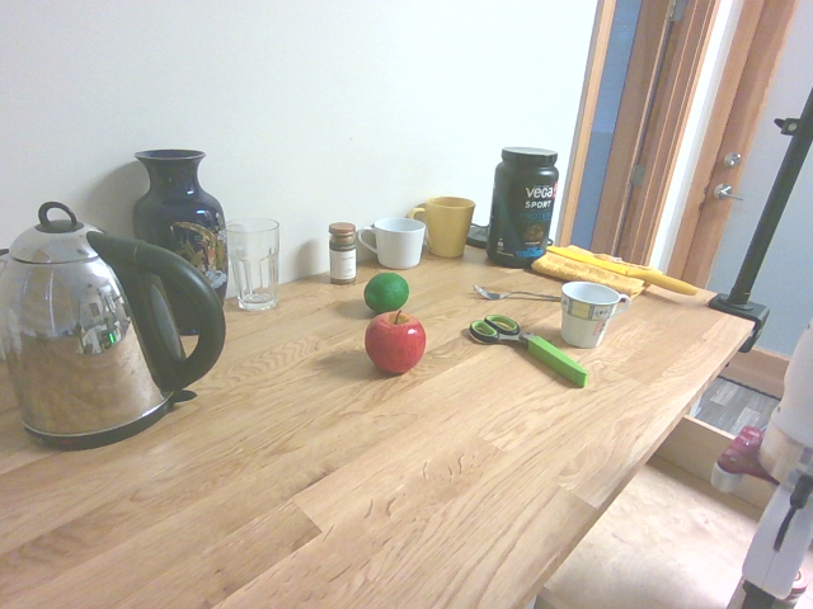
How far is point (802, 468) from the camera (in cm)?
44.5
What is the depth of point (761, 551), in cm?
43.4
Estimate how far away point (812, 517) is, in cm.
43.0
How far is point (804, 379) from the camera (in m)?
0.438
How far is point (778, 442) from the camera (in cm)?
46.5
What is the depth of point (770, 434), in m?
0.477
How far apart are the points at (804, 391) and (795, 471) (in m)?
0.076
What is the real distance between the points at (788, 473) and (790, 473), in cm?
0.2
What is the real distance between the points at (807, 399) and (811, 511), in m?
0.099
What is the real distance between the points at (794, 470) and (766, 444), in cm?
3.4
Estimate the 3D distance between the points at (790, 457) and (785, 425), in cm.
2.8
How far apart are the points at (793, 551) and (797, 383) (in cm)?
14.2
